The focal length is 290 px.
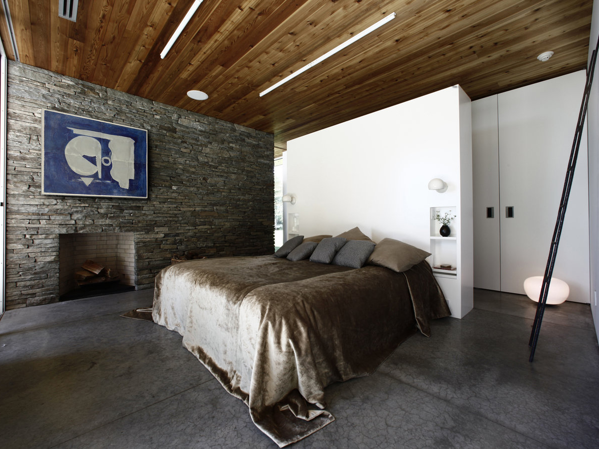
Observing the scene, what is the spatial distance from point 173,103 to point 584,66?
5.58 metres

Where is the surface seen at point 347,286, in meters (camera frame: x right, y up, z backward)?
(0.36, -0.46, -2.15)

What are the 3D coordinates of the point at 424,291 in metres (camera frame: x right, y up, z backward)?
(1.26, -0.67, -2.87)

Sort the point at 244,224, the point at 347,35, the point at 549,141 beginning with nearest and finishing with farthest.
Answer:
the point at 347,35 < the point at 549,141 < the point at 244,224

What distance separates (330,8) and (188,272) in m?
2.65

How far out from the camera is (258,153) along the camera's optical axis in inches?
235

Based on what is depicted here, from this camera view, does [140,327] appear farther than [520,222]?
No

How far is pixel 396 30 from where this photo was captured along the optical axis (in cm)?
283

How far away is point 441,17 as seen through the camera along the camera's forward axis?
262 centimetres

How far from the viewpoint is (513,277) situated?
3.97m

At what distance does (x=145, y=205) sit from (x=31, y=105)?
5.65ft

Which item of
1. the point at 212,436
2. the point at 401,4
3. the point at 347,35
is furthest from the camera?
the point at 347,35

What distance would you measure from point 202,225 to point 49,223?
6.56 ft

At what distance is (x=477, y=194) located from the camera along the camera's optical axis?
4282mm

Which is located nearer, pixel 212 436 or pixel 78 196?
pixel 212 436

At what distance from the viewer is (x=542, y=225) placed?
12.3 ft

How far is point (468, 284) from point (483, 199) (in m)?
1.66

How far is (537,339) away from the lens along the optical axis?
7.55 ft

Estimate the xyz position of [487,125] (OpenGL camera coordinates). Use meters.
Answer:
(2.77, 1.45, -4.17)

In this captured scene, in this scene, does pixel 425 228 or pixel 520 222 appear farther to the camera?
pixel 520 222

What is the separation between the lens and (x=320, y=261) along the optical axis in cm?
316

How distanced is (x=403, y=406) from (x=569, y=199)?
12.4 ft

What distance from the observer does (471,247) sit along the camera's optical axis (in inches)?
131
